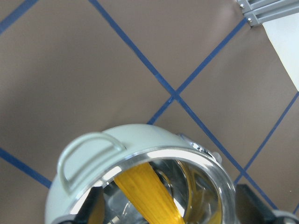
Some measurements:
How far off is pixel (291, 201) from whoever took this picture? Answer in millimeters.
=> around 552 mm
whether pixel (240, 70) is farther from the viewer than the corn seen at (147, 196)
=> yes
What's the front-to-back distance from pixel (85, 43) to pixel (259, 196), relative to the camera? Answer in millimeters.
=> around 191 mm
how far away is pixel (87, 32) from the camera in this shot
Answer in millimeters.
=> around 309 mm
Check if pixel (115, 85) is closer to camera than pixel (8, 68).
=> no
